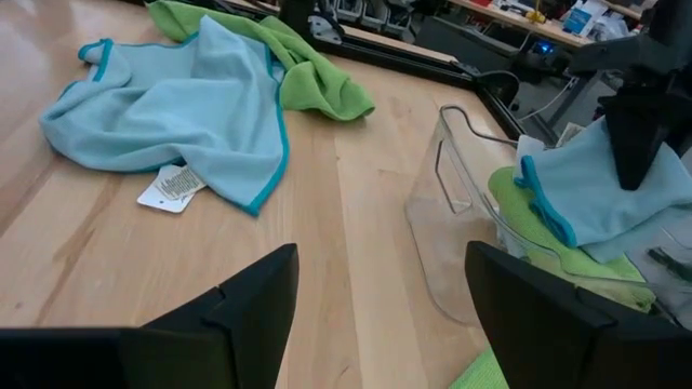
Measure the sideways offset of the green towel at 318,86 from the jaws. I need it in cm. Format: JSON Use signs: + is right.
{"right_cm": -4.9}
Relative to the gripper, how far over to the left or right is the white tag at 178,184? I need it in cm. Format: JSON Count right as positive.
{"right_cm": -15.2}
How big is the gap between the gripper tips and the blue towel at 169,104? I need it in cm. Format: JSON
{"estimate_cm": 32.1}
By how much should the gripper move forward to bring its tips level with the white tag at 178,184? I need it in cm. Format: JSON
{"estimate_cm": 18.0}
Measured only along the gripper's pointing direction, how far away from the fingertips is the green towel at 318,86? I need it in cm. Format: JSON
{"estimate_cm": 37.3}
